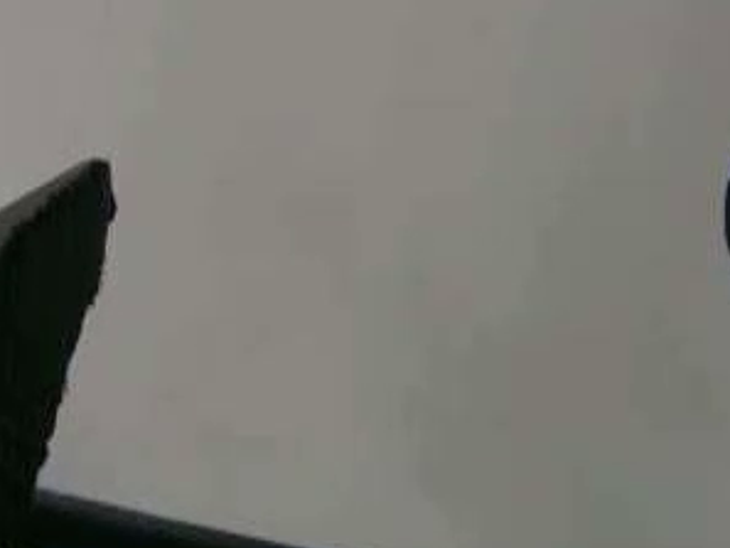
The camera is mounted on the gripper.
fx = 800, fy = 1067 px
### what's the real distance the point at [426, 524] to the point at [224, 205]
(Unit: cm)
Roughly 20.1cm in a straight line.

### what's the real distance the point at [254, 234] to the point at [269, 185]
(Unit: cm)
Roughly 2.7cm in a straight line.

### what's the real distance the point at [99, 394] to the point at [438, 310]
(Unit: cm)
Roughly 24.4cm in a straight line.

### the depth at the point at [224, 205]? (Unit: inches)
About 19.1in.

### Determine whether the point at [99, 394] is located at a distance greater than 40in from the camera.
No

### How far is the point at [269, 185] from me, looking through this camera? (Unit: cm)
That's 47.5cm.

